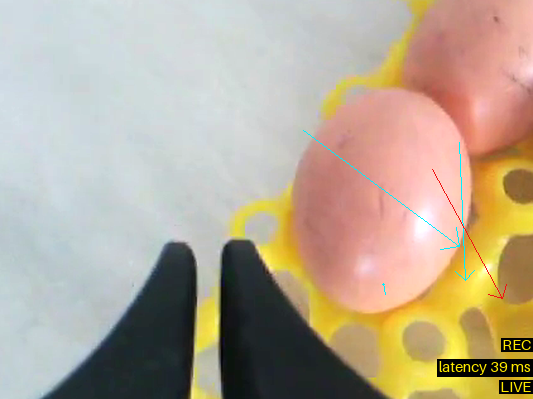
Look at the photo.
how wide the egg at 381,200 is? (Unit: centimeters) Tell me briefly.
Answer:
4.2cm wide.
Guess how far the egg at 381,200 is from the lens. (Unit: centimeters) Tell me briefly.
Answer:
14.4cm or so.
